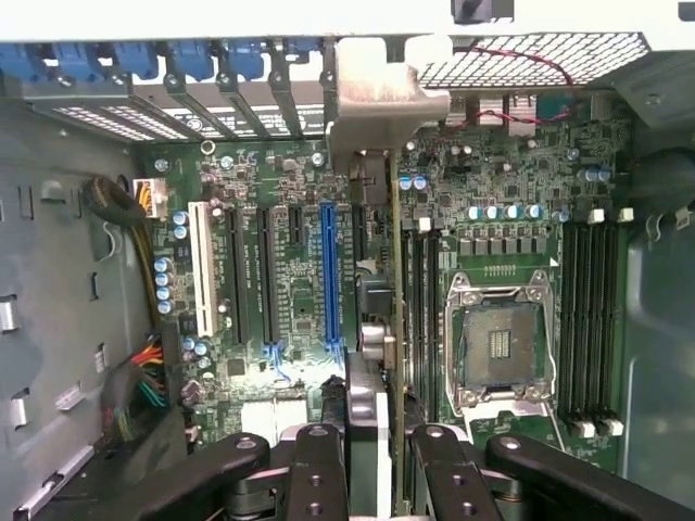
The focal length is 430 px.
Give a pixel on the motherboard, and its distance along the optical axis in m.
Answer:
(270,174), 0.277 m

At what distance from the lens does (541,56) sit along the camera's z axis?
192 millimetres

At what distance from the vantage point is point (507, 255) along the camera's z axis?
290 mm

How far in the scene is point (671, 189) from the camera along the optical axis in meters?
0.255

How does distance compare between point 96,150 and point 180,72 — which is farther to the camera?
point 96,150

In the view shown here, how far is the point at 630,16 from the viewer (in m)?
0.130

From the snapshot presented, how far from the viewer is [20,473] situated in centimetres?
16.4

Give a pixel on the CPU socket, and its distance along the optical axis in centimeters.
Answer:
(497,342), 29.7 centimeters

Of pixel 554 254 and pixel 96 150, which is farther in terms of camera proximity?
pixel 554 254

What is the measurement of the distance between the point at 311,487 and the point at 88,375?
18.3cm

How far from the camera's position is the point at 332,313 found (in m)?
0.281

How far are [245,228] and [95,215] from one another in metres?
0.087

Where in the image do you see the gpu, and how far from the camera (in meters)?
[370, 406], 0.119 meters

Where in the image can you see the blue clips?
[190,61]

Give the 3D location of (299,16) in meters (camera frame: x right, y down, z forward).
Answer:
(-0.014, -0.073, 0.124)

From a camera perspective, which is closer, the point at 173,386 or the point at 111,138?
the point at 111,138

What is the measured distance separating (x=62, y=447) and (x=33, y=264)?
0.274 ft

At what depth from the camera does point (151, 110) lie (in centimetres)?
19.3

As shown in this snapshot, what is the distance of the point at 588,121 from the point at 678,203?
72mm

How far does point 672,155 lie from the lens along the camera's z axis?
0.821 feet

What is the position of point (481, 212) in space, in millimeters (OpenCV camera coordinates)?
(90, -36, 284)
